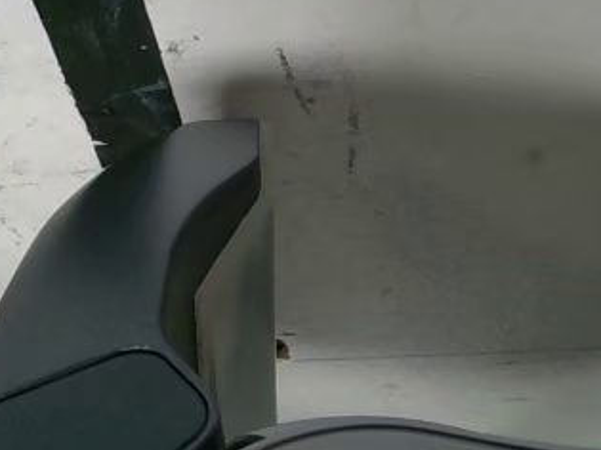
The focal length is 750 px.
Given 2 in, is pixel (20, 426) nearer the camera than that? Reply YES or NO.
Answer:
NO.
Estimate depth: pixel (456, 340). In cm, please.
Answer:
Approx. 18.9 cm.
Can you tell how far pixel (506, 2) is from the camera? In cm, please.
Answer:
Approx. 12.7 cm.
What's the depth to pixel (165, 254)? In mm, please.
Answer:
Approx. 87 mm.
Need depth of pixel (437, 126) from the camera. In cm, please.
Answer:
Approx. 14.4 cm.
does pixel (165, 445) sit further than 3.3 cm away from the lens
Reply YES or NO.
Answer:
YES.
